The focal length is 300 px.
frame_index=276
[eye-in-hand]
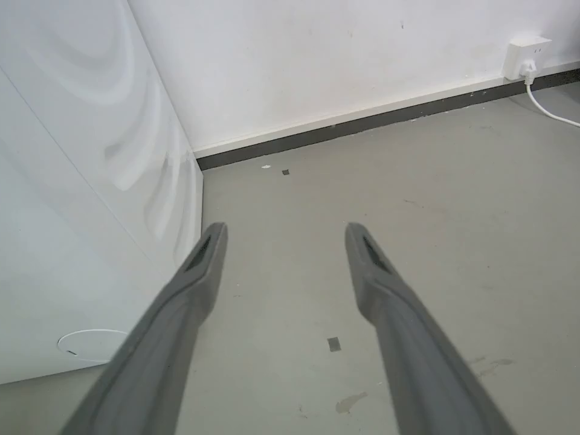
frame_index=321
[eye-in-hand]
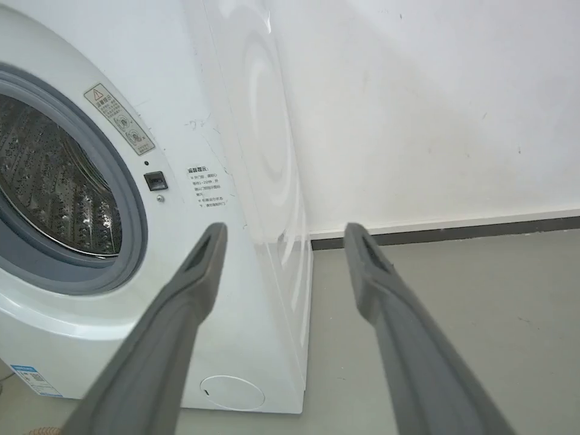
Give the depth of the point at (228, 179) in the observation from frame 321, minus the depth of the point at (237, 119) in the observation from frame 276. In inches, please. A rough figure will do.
-18 in

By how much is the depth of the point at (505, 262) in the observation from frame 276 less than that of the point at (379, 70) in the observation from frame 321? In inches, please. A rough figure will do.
7 in

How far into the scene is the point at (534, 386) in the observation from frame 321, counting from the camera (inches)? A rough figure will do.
20 in

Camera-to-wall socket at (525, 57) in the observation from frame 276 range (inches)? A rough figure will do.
29 in

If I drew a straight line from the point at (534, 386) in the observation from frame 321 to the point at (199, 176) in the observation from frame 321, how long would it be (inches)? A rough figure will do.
26 in

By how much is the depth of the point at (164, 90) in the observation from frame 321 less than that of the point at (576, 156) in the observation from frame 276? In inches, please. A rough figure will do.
15 in

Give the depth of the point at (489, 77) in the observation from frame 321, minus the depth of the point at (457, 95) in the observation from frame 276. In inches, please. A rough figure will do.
-5 in

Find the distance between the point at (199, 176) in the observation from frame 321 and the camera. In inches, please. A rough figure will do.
12 in

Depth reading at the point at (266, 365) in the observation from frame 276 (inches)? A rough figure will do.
18 in

